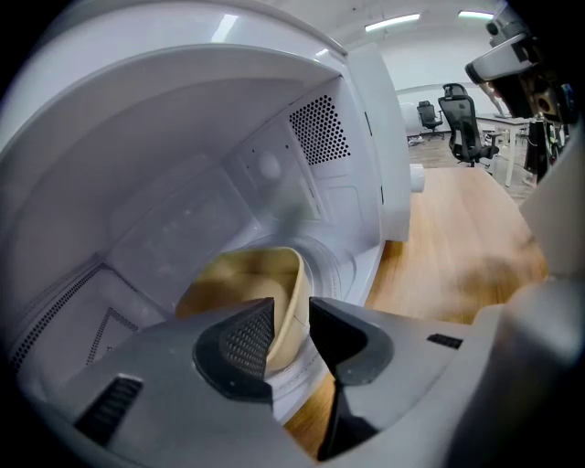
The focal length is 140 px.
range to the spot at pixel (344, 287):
6 in
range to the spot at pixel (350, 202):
6 in
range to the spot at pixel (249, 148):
7 in
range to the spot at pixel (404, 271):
6 in
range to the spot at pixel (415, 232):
7 in
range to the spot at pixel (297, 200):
8 in
